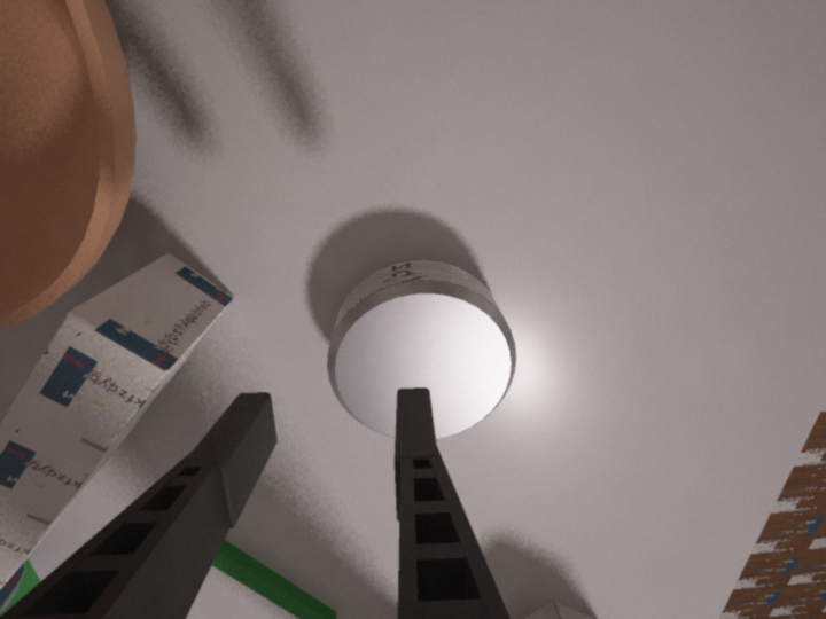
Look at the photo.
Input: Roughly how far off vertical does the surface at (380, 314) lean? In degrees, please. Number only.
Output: 90
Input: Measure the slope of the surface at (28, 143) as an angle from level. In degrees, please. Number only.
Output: 0
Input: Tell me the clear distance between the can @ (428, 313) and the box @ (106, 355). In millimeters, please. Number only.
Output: 50
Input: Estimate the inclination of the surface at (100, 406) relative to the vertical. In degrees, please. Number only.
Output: 90
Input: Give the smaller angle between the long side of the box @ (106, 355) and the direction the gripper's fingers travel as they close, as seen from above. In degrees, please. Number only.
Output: 47
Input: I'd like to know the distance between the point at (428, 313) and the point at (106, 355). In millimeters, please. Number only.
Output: 113
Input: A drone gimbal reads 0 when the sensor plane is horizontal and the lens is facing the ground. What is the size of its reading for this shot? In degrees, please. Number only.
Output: 26
